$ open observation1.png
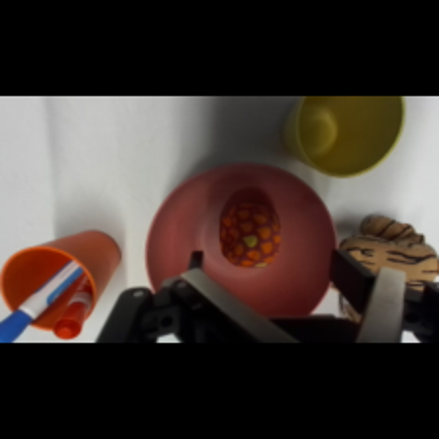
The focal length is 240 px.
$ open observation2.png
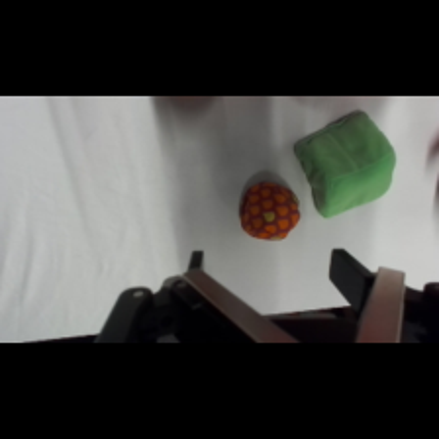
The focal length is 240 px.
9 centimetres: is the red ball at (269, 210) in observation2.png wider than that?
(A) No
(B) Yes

A

